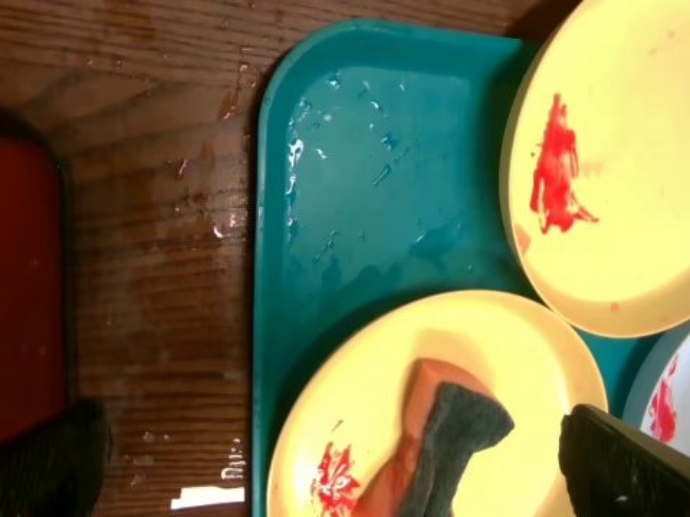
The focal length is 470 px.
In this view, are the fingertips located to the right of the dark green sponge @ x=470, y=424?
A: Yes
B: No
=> B
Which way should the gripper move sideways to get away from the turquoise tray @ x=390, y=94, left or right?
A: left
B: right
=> A
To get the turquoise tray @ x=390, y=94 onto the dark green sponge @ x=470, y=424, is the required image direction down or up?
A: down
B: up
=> A
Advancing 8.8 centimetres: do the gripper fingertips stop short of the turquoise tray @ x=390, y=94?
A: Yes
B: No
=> A
